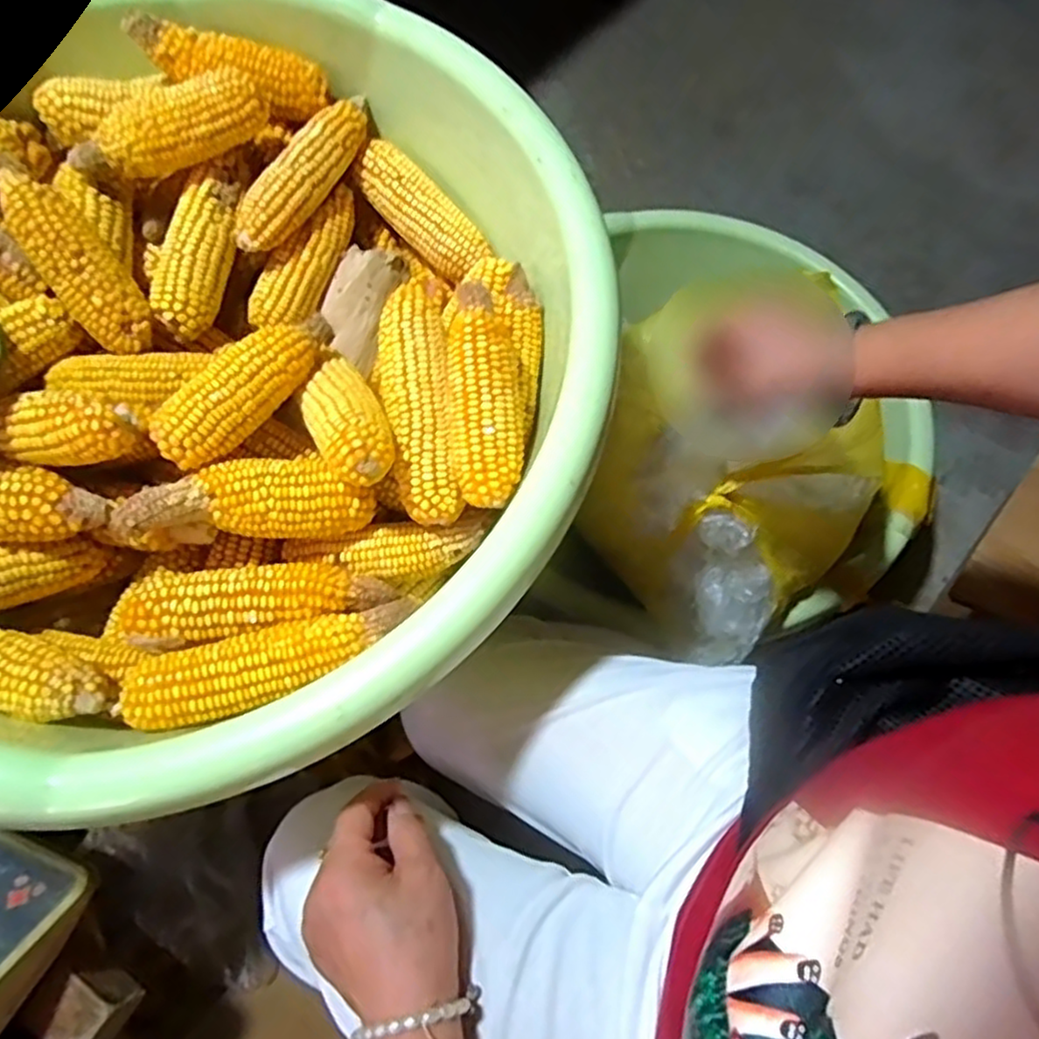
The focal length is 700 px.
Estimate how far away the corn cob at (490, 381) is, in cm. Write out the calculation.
Edge pixels: (478, 281), (485, 508)
Actual span ≈ 14.3 cm
Span in pixels = √((485 - 478)² + (508 - 281)²) = 227 px
Depth = focal length · actual span / span in pixels = 700 · 14.3 / 227 = 44.1 cm
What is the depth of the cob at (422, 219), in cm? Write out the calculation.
Edge pixels: (363, 150), (473, 265)
Actual span ≈ 12.6 cm
Span in pixels = √((473 - 363)² + (265 - 150)²) = 159 px
Depth = focal length · actual span / span in pixels = 700 · 12.6 / 159 = 55.5 cm
